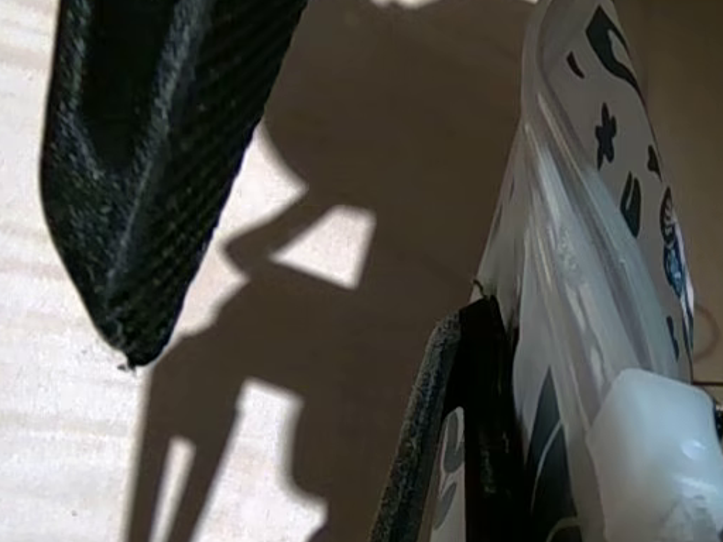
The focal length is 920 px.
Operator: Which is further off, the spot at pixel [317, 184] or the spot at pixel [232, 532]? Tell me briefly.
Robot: My answer is the spot at pixel [317, 184].
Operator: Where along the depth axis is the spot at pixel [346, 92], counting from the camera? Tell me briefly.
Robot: Roughly 27.7 cm.
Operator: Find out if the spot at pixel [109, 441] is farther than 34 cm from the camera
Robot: No
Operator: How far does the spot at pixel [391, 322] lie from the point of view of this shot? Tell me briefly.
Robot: Estimated at 24.4 cm.
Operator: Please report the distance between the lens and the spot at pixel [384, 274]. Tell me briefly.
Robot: 25.1 cm.
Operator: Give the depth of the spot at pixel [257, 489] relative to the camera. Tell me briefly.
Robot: 21.6 cm or so.
